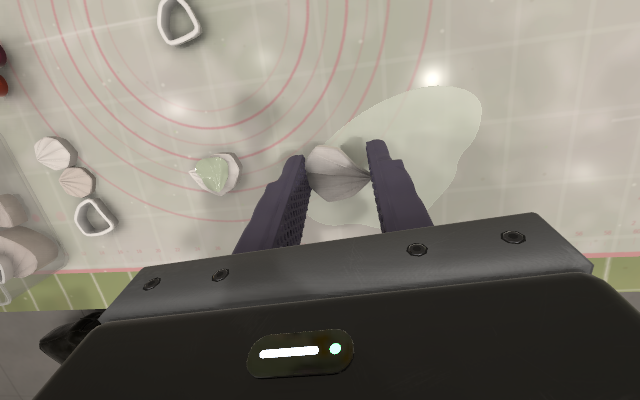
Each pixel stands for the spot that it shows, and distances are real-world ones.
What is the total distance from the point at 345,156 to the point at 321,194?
2.9 cm

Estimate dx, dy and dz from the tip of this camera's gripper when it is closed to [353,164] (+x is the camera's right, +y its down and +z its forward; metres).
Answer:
(0.009, 0.001, -0.009)

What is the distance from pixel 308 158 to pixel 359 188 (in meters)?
0.04

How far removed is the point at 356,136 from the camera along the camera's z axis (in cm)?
21.6

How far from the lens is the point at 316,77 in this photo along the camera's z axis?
206mm

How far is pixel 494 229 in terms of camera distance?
67 mm

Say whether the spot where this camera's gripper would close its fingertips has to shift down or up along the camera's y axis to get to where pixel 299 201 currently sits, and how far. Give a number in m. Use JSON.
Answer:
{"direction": "down", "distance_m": 0.023}

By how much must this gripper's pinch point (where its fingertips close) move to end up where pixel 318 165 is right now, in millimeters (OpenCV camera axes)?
(-12, 1, -8)

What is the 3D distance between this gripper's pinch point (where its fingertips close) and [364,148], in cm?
4.4

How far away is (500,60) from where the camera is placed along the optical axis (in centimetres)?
19.1

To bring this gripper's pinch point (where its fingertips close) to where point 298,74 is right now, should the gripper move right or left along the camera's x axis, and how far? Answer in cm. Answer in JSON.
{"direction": "left", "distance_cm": 2.7}

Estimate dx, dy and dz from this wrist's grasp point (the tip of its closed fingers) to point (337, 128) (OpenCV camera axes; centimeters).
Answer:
(0.2, -3.2, 3.2)

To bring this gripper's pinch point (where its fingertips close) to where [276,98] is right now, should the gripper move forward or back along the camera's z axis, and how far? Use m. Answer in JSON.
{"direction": "forward", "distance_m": 0.030}

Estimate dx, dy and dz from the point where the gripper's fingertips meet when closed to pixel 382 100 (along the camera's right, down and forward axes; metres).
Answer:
(0.034, -0.049, 0.022)

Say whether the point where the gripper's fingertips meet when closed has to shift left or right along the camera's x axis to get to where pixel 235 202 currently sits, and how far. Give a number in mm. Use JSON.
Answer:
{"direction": "left", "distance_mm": 84}

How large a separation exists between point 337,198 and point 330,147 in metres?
0.03

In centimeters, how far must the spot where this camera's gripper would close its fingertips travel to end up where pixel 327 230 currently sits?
7.8

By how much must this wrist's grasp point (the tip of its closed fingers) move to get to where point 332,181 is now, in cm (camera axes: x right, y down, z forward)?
(-0.4, 1.1, -0.6)

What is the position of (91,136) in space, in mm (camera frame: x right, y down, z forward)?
(-191, -53, 239)

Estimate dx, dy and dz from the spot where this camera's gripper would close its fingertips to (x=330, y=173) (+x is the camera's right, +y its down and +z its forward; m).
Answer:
(-0.005, 0.006, -0.008)
